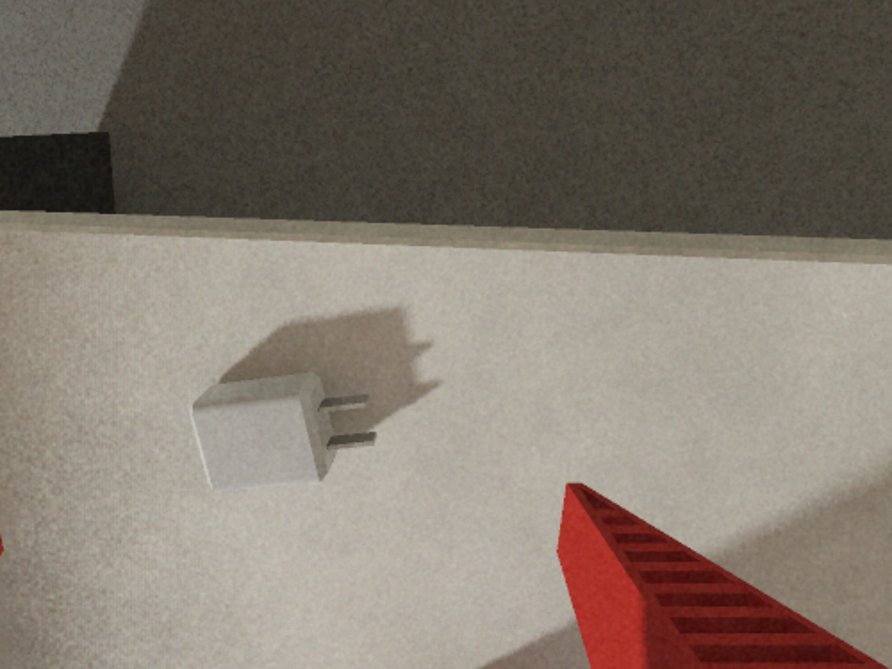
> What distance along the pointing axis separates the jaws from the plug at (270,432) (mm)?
76 millimeters
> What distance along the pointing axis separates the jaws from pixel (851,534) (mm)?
60 millimeters
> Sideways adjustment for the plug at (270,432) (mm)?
12 millimeters to the left
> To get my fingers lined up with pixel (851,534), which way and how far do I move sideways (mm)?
159 millimeters to the right
